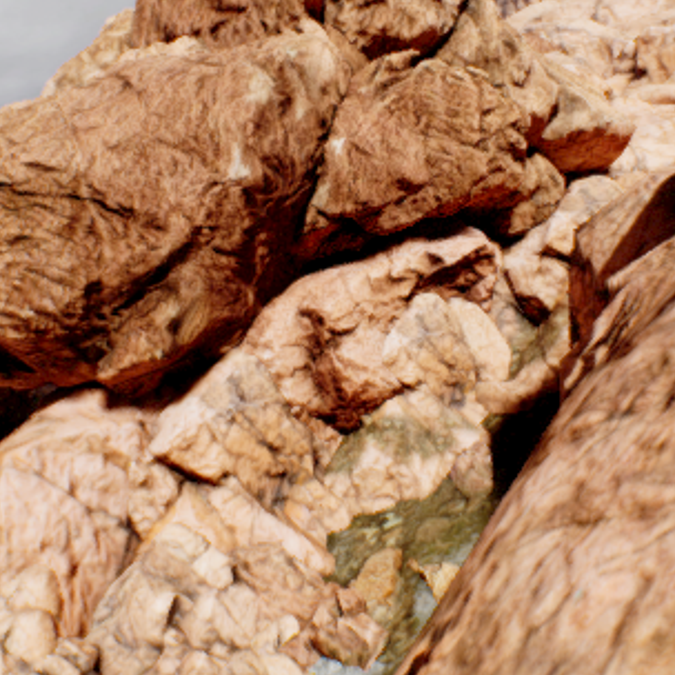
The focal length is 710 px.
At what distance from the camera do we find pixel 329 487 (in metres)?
40.3

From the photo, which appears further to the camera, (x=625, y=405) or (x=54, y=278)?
(x=54, y=278)

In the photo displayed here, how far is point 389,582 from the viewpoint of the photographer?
32.8 metres

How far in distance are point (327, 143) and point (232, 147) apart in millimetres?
8539

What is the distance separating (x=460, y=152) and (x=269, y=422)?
18.4 m

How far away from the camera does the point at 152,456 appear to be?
122ft

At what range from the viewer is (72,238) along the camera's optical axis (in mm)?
33154

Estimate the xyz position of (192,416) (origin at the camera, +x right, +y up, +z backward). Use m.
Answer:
(-7.24, -3.57, -37.04)

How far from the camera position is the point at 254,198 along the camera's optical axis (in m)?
34.9

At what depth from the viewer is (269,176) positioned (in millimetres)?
34994

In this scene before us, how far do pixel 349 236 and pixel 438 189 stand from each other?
6160 millimetres

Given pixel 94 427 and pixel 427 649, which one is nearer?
pixel 427 649

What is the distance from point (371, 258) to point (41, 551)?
75.3ft

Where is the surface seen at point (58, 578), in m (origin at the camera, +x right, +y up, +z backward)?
(-11.54, -9.56, -32.17)

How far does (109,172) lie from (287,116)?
389 inches

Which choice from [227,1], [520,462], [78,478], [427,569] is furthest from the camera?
[227,1]

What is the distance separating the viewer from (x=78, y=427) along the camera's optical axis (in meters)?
35.3

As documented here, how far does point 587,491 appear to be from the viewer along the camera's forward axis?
813 centimetres

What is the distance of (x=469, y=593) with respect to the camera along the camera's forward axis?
8401 mm

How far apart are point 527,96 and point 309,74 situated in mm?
14268

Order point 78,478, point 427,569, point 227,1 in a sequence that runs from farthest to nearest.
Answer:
1. point 227,1
2. point 78,478
3. point 427,569

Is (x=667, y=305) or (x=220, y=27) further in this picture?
(x=220, y=27)

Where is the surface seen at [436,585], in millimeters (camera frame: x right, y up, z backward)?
(4041, -9626, -31098)
